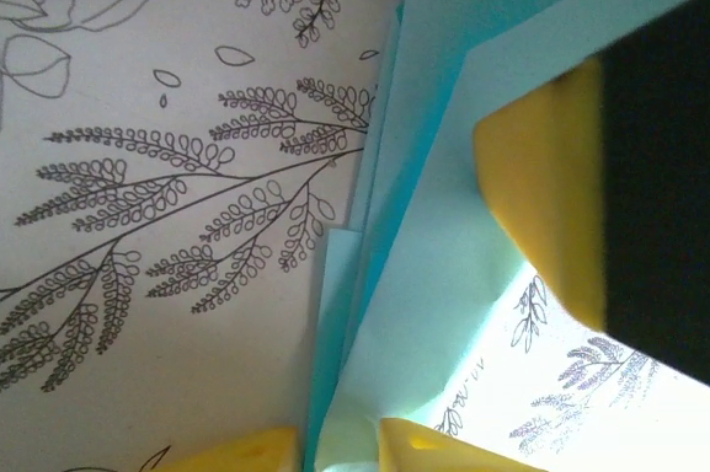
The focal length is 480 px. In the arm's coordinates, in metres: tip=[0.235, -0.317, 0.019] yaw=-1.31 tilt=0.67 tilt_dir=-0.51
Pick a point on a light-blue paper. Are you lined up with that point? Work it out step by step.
Light-blue paper: at (486, 37)
Where the gripper would land if it went straight down: (329, 439)
Offset right in the picture ≈ 0.038 m
Offset up in the picture ≈ 0.086 m
Picture right, in the arm's axes = (cos(yaw), sin(yaw)) = (cos(-1.31), sin(-1.31)) = (0.258, -0.966)
Picture up, in the arm's axes = (-sin(yaw), cos(yaw)) = (0.966, 0.258)
Move = offset right × picture right + offset up × picture up = 0.038 × (0.258, -0.966) + 0.086 × (0.966, 0.258) = (0.093, -0.015) m
Goal = tip + move = (0.235, -0.317) + (0.093, -0.015) = (0.328, -0.332) m
Distance to move = √(0.093² + (-0.015)²) = 0.094 m
Lined up (within 0.02 m)? 0.094 ≥ 0.02, so no
